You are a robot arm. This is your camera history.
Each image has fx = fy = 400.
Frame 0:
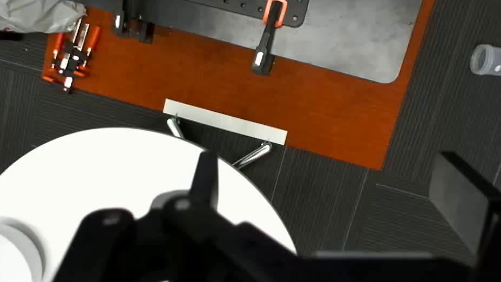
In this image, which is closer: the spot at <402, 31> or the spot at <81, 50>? the spot at <402, 31>
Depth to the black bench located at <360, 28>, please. 1.9ft
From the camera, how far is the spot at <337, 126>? 4.7ft
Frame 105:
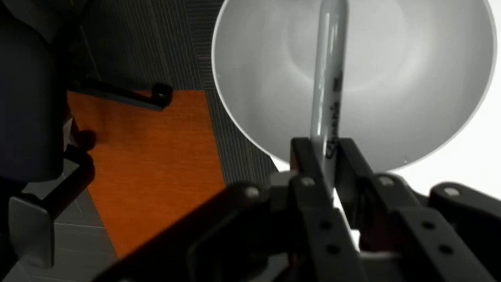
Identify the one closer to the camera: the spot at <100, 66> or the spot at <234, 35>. the spot at <234, 35>
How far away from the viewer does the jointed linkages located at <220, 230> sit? 0.3ft
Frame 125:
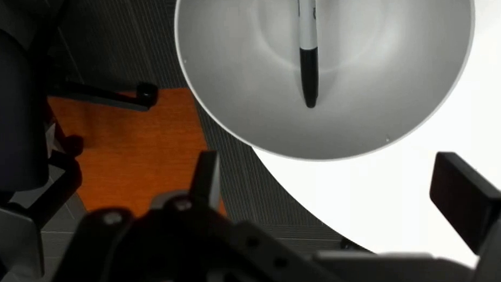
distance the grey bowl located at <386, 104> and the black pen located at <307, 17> 0.3ft
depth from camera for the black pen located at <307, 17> 0.9ft
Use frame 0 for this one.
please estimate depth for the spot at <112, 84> 4.8ft
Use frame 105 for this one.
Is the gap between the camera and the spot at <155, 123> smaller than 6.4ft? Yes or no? yes
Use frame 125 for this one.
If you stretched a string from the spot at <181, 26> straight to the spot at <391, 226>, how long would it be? 1.1ft
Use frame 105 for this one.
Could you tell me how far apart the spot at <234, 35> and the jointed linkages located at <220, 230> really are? 0.7ft
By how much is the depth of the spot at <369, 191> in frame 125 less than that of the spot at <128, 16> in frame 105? 2.2ft
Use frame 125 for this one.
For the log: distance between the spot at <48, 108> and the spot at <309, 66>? 2.6ft
